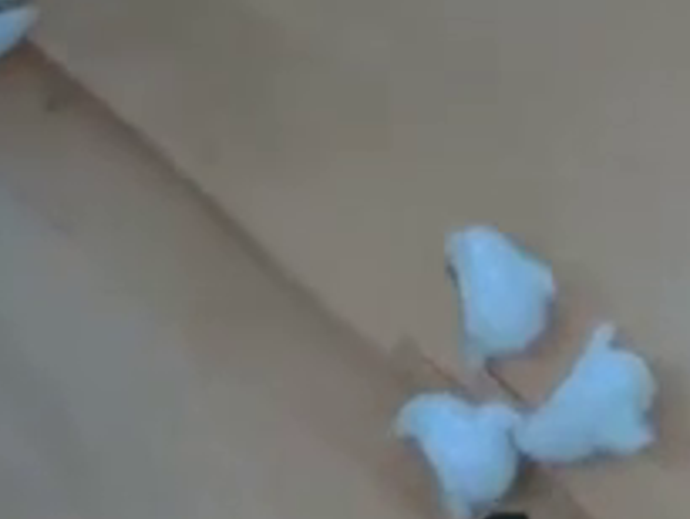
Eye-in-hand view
Guess how far point column 55, row 429 is from the lens. Measure in mm. Number only.
=> 282
Guess how far point column 624, row 247 is from the lens. Measure in mm. Number only.
=> 189
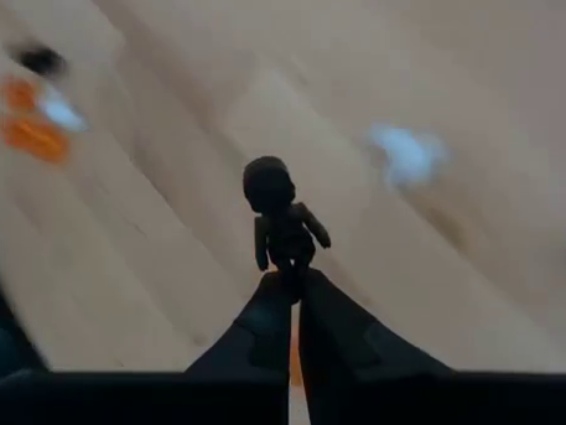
Guess how far point column 107, row 202 is from the lens. Measure in mm. Number only.
=> 232
Guess how far point column 252, row 331 is from the lens. Measure in mm. Number only.
=> 70
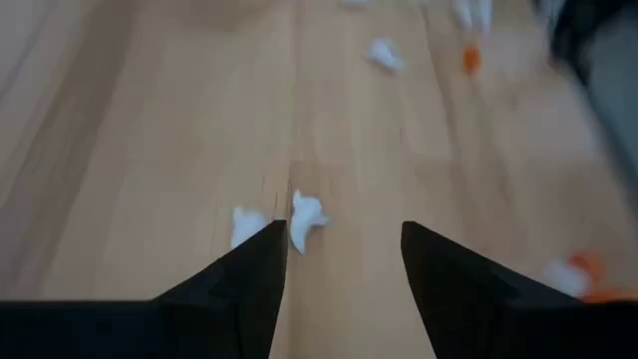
Guess how far point column 173, row 255 is from the lens. Measure in mm. Number only.
=> 165
Guess how far point column 324, row 161 is from the lens. Measure in mm. Number only.
=> 219
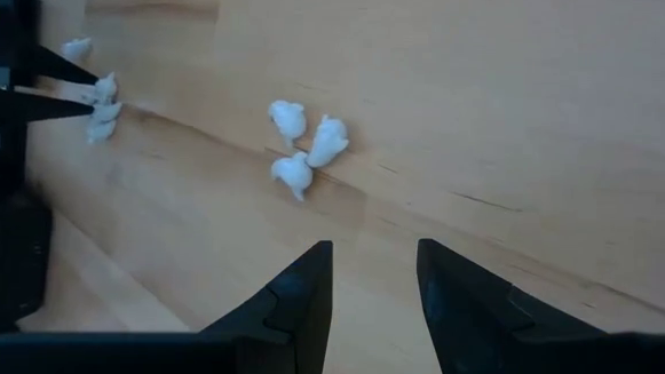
Guess how far point column 330, row 60 is from the lens. Measure in mm. Number only.
=> 187
Guess how far point column 238, row 297 is from the lens. Measure in mm. Number only.
=> 232
